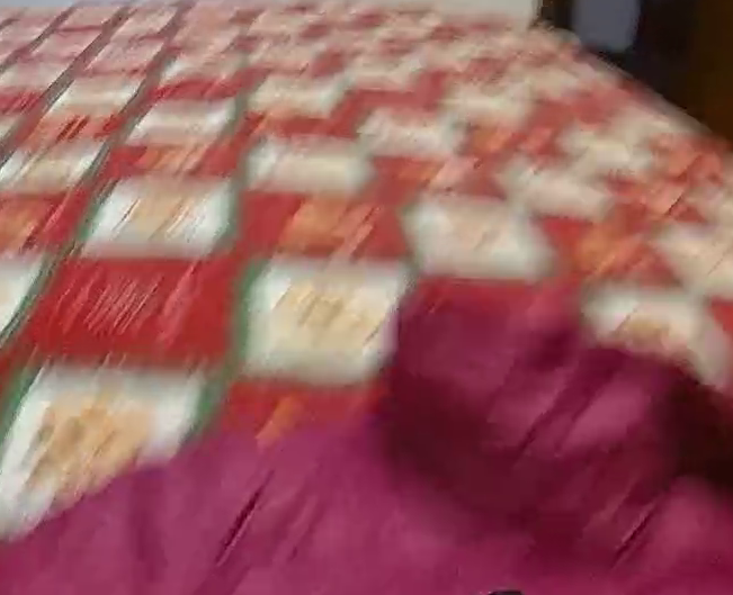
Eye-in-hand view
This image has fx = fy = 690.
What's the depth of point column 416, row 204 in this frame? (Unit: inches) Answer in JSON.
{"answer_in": 18}
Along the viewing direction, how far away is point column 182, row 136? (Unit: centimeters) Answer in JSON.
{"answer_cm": 51}
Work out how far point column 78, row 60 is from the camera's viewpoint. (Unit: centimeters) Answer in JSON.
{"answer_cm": 71}
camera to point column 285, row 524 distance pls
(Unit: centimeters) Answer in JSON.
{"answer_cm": 20}
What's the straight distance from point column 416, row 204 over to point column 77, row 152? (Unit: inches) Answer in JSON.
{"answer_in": 10}
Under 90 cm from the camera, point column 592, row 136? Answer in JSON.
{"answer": true}
